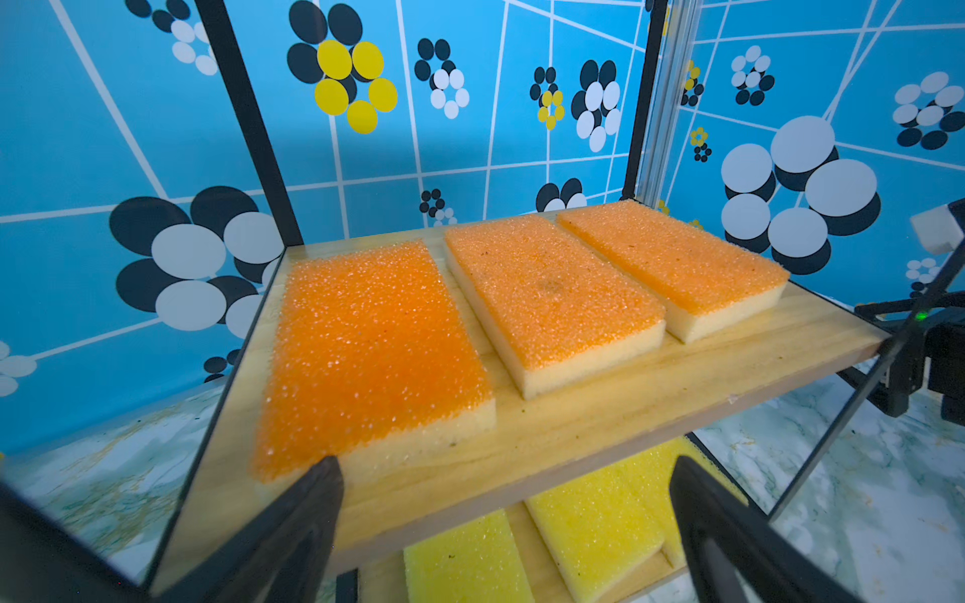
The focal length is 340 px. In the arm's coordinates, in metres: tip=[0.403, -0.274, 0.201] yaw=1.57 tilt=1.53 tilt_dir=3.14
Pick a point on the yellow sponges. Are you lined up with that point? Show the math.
Yellow sponges: pixel (590, 526)
Where the gripper would land if lowered straight down: (501, 501)
Offset right in the image ≈ 0.058 m
Offset up in the image ≈ 0.064 m (as if seen from straight overhead; perspective puts the point's pixel below the landing spot)
Image right, in the arm's axes = (cos(yaw), sin(yaw)) = (cos(1.57), sin(1.57)) = (0.001, 1.000)
Image up, in the arm's axes = (-sin(yaw), cos(yaw)) = (-1.000, 0.001)
Move = offset right * image right + offset up * image up = 0.058 * (0.001, 1.000) + 0.064 * (-1.000, 0.001) = (-0.064, 0.058) m
New position = tip + move = (0.403, -0.274) + (-0.064, 0.058) = (0.339, -0.216) m
Distance to move = sqrt((-0.064)^2 + 0.058^2) = 0.086 m
Lined up (within 0.02 m)? 0.086 >= 0.02, so no
